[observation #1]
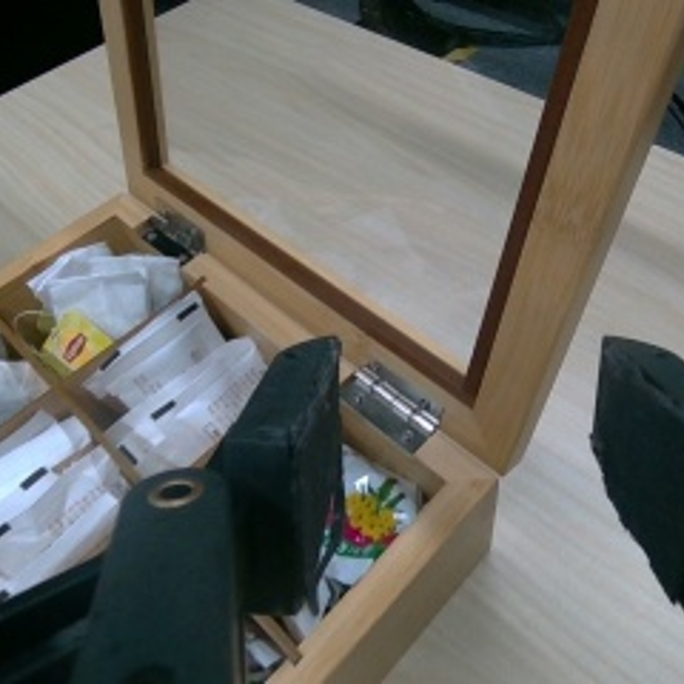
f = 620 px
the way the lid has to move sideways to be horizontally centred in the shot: left.
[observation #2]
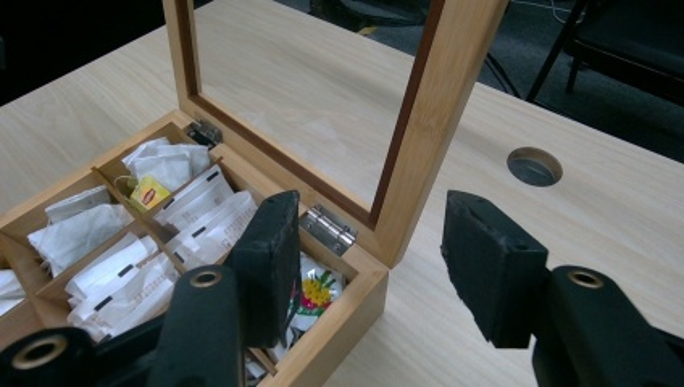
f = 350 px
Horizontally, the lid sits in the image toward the right.
